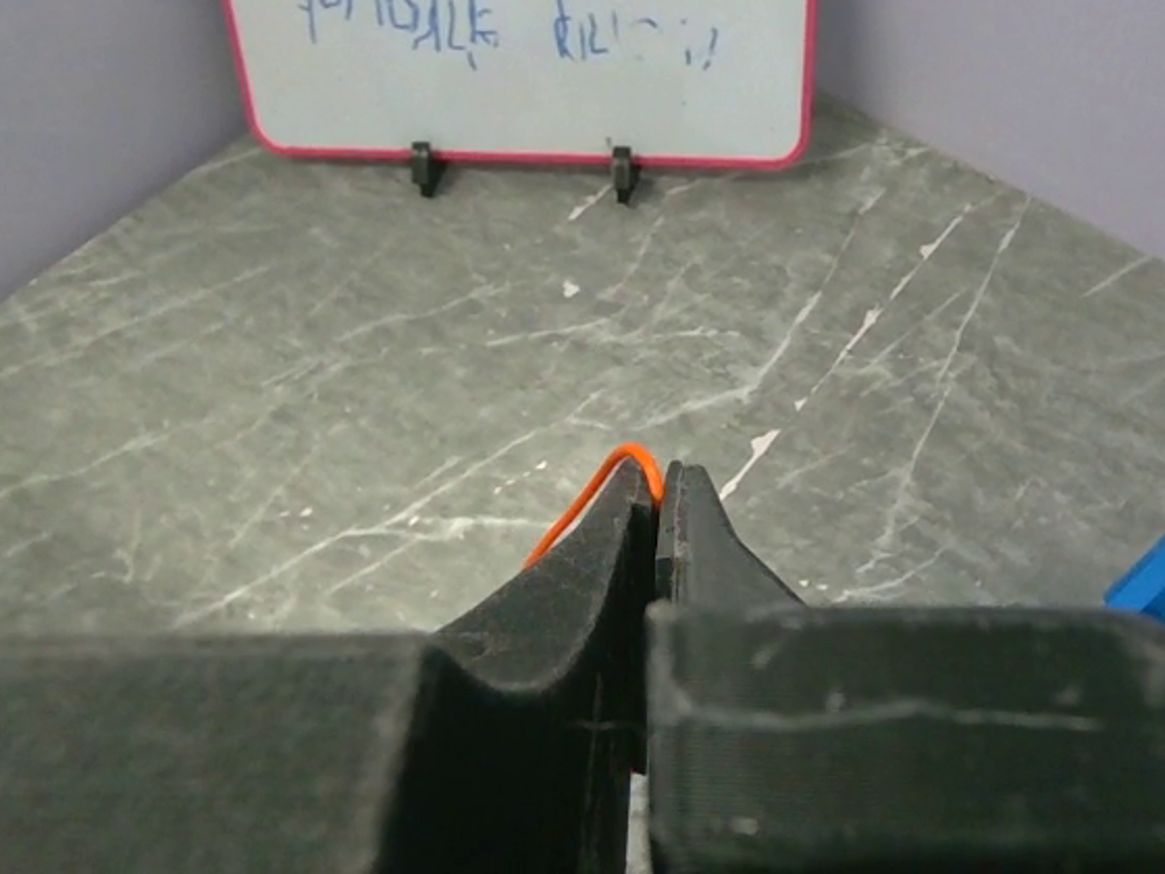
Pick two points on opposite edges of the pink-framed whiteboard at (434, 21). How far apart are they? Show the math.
Actual size ≈ 41.8 cm
Endpoints: (229, 21), (814, 21)
Apparent size = 814 - 229 = 585 px
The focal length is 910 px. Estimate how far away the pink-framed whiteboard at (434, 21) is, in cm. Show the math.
Distance = focal length · actual size / apparent size = 910 · 41.8 / 585 = 65.0 cm
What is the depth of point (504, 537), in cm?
53.3
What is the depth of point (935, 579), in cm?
51.0
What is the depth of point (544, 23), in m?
0.624
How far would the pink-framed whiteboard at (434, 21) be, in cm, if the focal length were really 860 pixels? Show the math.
Distance = focal length · actual size / apparent size = 860 · 41.8 / 585 = 61.4 cm
